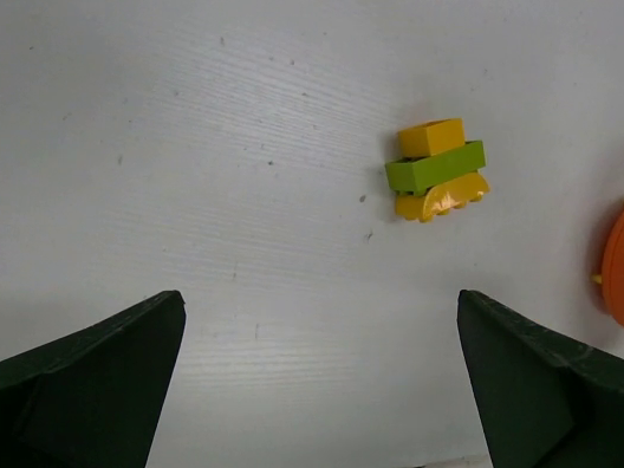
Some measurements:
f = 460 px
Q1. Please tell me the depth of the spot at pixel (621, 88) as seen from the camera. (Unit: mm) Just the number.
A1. 432

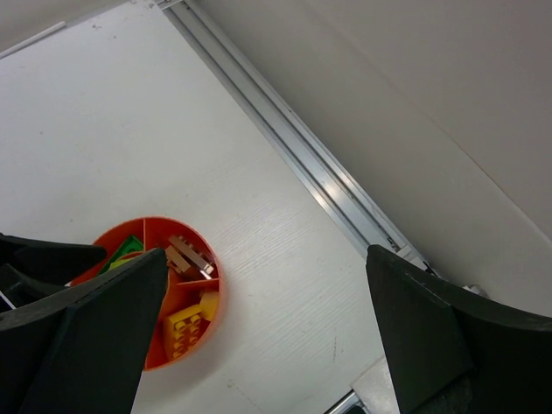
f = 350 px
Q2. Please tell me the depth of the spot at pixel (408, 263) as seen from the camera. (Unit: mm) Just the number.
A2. 117

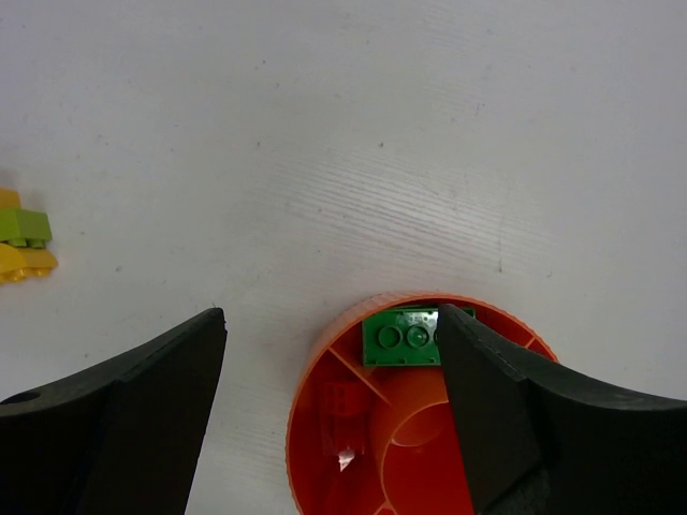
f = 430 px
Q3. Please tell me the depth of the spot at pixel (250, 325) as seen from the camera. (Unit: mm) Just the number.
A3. 297

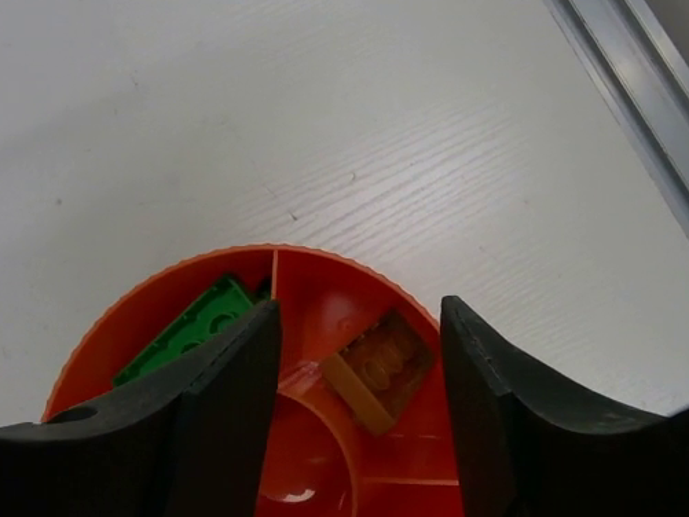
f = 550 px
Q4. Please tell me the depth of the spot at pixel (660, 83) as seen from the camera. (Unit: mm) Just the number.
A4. 299

